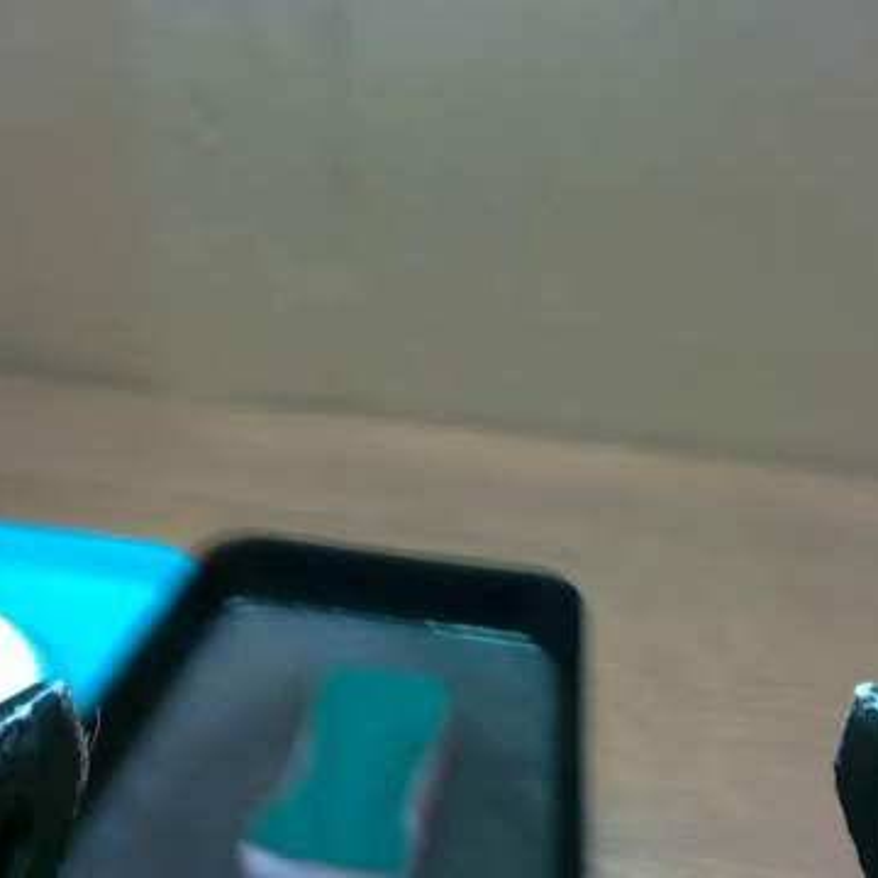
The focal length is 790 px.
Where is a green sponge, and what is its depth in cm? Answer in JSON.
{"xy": [342, 825], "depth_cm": 25.9}
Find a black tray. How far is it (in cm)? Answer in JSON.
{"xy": [286, 608], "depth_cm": 40.5}
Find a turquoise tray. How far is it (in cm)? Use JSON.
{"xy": [81, 586], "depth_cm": 41.1}
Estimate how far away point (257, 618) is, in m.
0.399
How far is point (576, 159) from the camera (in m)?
0.536
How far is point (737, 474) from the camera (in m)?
0.587
